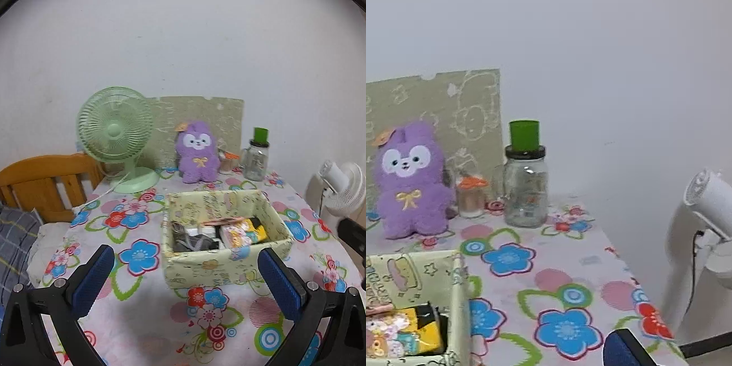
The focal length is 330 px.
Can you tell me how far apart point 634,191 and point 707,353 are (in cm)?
94.5

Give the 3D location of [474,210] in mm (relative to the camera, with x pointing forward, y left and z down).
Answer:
(624, 145, 54)

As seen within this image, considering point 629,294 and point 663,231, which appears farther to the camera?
point 663,231

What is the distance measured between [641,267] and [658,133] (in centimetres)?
36.2

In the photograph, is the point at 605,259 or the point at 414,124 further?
the point at 414,124

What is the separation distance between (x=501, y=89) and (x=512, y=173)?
189mm

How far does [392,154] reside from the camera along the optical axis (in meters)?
0.549

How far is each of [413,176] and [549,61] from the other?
0.352 meters

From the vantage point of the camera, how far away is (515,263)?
1.563 ft

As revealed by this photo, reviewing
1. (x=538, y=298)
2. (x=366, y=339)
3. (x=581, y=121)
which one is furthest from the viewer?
(x=581, y=121)

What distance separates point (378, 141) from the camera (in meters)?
0.565

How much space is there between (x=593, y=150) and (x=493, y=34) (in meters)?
0.320

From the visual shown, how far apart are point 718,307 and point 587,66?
0.972m

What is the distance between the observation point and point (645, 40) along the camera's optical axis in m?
0.667

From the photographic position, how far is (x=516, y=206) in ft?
1.896

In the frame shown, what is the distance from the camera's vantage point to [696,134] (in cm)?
76.8

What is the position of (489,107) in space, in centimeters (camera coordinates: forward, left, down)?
(64.1, 11.3, -15.4)

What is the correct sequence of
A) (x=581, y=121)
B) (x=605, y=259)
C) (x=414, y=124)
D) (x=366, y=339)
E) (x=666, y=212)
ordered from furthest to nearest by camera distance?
(x=666, y=212) > (x=581, y=121) > (x=414, y=124) > (x=605, y=259) > (x=366, y=339)

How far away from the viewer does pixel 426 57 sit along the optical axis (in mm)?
579

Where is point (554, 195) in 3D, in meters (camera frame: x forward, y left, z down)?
(0.733, -0.012, 0.026)

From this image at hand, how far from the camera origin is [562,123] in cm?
68.6

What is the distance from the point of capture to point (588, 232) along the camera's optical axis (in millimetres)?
580

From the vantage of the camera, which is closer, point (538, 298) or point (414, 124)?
point (538, 298)
